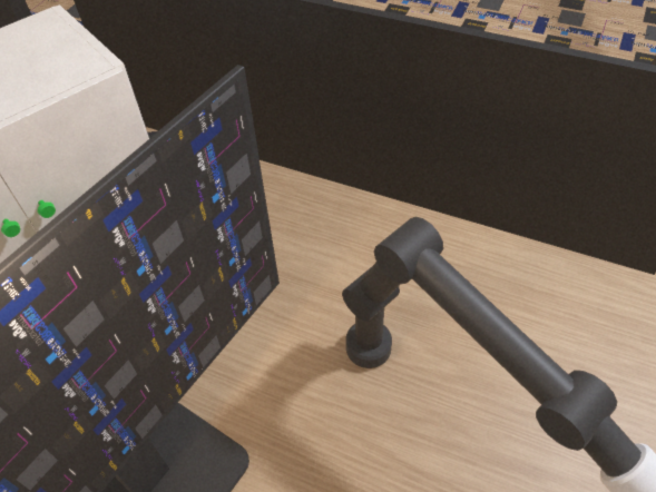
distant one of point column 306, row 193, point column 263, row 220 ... Point column 306, row 193
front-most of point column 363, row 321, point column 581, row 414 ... Point column 581, row 414
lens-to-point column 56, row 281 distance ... 507 mm
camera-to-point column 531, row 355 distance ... 640 mm
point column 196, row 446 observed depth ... 884 mm
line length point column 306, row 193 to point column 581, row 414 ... 715 mm
